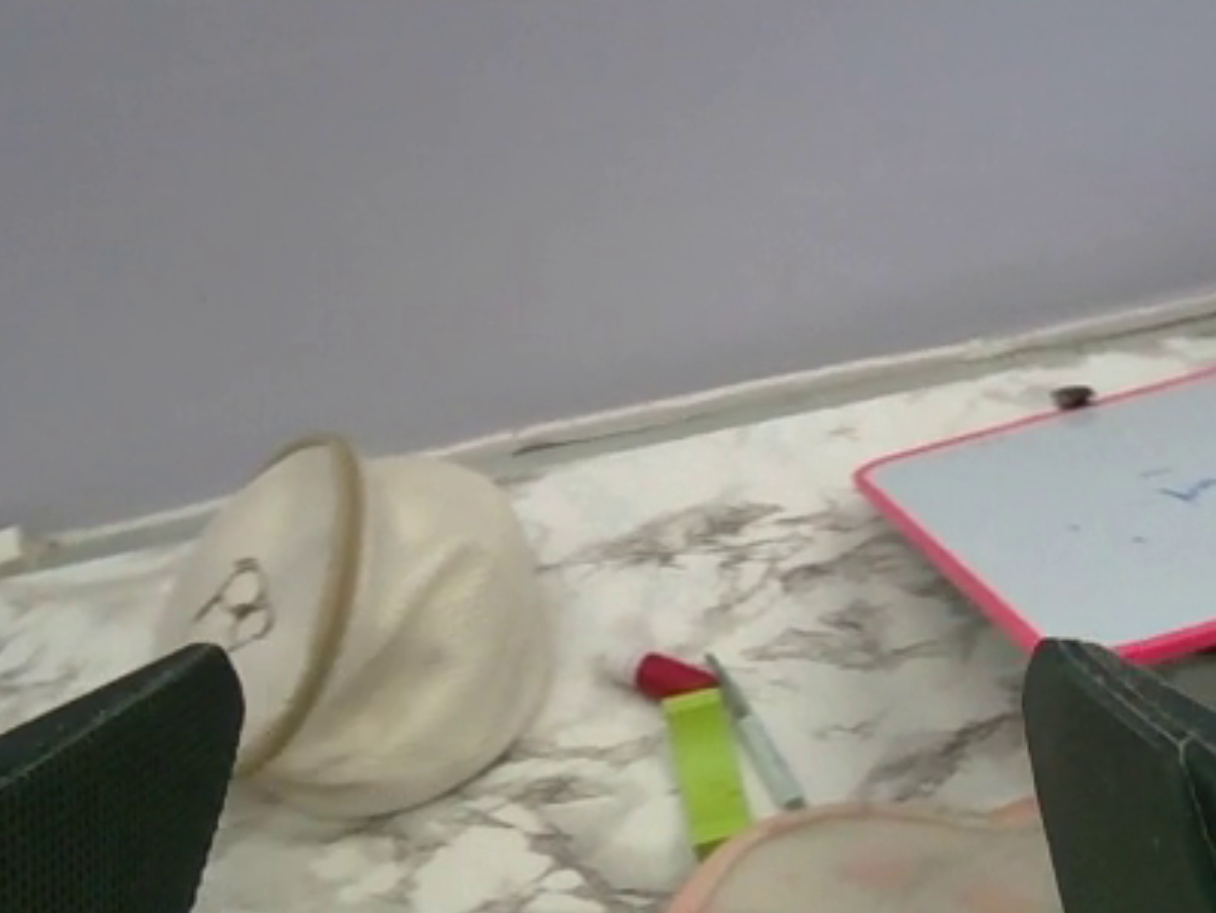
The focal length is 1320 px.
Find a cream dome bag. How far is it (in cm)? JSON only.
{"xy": [356, 586], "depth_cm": 51.7}
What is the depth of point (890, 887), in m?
0.515
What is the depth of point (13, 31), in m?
0.569
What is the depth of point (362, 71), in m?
0.608
